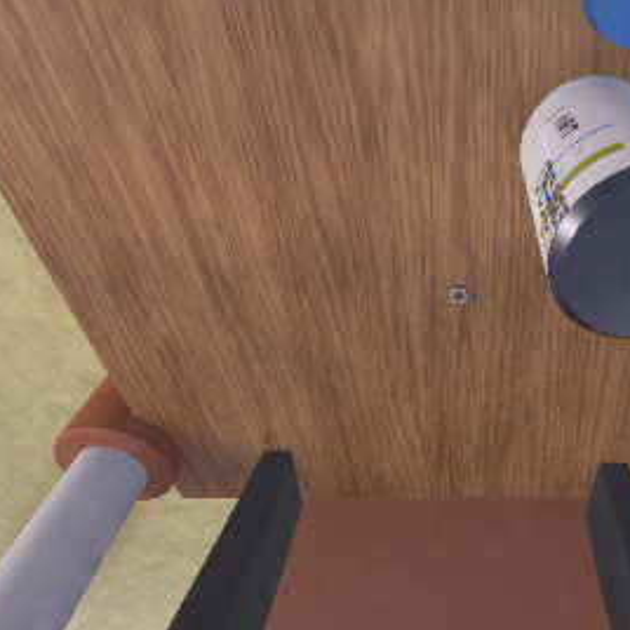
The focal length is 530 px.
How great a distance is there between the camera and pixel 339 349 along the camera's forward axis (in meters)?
0.36

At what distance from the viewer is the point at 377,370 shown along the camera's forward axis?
364 millimetres

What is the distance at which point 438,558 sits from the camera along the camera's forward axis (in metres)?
0.61

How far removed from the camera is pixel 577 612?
0.51 m

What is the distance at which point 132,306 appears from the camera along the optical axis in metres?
0.38

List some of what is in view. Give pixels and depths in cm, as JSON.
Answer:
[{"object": "can", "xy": [628, 212], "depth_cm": 14.4}]

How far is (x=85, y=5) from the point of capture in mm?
279
